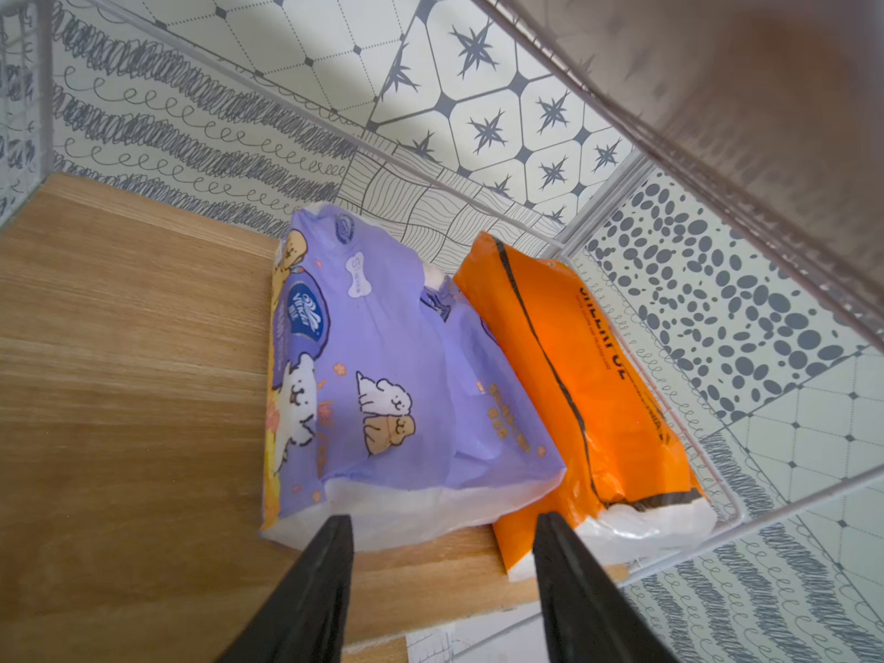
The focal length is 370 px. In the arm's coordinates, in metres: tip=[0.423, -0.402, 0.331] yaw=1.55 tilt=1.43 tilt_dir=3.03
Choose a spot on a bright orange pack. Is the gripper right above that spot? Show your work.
Bright orange pack: at (629, 498)
Going straight down, the gripper lands at: (352, 611)
Gap right in the picture ≈ 0.075 m
Gap up in the picture ≈ 0.028 m
Picture right, in the arm's axes = (cos(yaw), sin(yaw)) = (cos(1.55), sin(1.55)) = (0.021, 1.000)
Picture up, in the arm's axes = (-sin(yaw), cos(yaw)) = (-1.000, 0.021)
Move = gap right * picture right + gap up * picture up = 0.075 * (0.021, 1.000) + 0.028 * (-1.000, 0.021) = (-0.026, 0.076) m
New position = tip + move = (0.423, -0.402) + (-0.026, 0.076) = (0.397, -0.326) m
Distance to move = sqrt((-0.026)^2 + 0.076^2) = 0.080 m
Lined up (within 0.02 m)? 0.080 >= 0.02, so no
